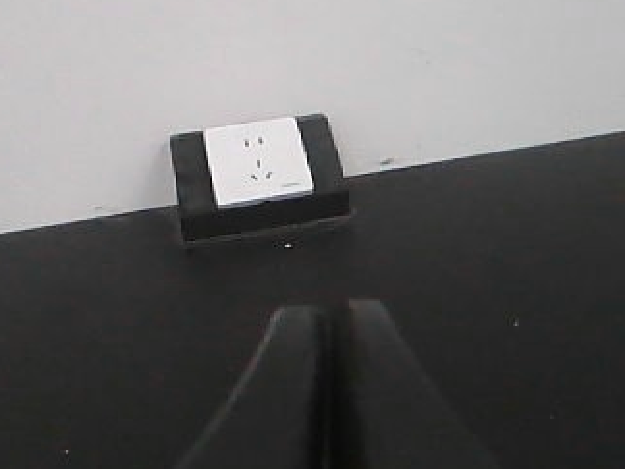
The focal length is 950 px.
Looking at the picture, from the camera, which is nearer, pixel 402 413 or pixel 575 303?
pixel 402 413

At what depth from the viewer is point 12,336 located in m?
0.70

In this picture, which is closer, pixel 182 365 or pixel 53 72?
pixel 182 365

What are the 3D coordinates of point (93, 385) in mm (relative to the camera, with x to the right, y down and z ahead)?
(-142, 97, 637)

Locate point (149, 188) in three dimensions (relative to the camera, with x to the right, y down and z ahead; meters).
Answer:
(-0.151, -0.043, 0.885)

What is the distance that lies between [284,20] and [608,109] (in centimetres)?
34.5

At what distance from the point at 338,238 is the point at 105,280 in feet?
0.63

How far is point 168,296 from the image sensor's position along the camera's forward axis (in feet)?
2.41

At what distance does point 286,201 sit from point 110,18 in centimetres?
22.0

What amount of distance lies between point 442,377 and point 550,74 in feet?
1.39

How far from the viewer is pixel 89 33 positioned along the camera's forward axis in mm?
812

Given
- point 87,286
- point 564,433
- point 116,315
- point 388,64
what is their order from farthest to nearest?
point 388,64
point 87,286
point 116,315
point 564,433

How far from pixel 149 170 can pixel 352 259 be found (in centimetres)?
23.1

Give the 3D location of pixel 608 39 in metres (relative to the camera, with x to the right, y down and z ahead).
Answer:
(0.289, -0.190, 0.912)

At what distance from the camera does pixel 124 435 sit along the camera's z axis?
1.923 ft

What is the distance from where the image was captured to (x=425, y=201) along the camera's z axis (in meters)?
0.84

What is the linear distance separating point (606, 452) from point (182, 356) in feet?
0.92

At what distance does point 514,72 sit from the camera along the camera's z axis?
908 mm

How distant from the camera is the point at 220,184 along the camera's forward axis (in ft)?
2.69

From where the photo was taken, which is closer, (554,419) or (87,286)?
(554,419)

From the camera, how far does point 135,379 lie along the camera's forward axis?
64.0cm

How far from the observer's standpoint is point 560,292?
68.2cm

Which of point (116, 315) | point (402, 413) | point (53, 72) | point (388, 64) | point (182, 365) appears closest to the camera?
point (402, 413)
